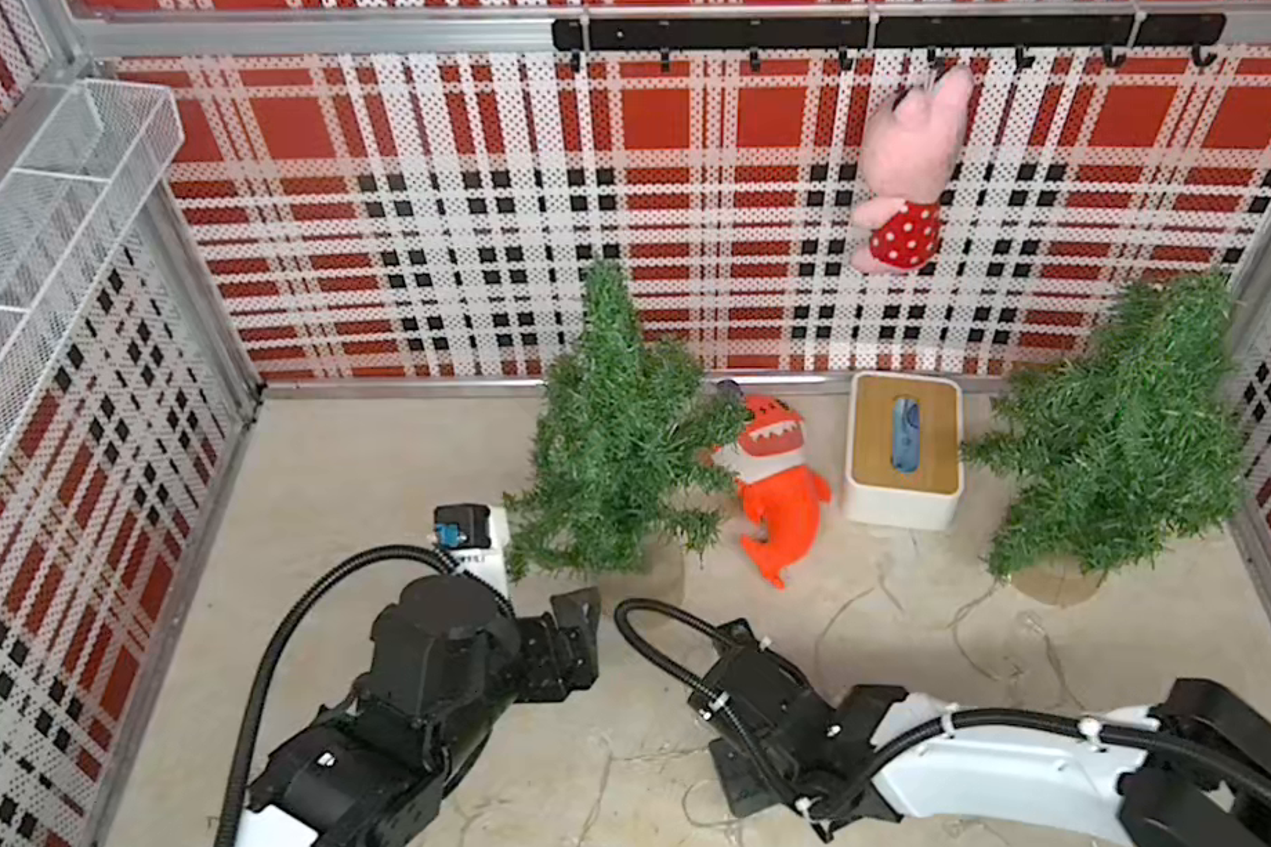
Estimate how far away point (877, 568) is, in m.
1.060
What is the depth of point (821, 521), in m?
1.086
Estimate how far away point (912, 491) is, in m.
1.065
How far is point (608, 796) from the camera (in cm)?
90.5
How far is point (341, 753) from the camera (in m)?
0.565
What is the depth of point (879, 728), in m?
0.635
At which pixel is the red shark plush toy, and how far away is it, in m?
(786, 498), 1.077 m
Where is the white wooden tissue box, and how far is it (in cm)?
(905, 464), 108.0 cm
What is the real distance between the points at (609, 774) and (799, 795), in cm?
30.3
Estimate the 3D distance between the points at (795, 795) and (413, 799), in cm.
25.2
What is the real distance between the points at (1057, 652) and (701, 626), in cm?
40.8
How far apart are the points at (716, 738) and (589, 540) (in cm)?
20.0
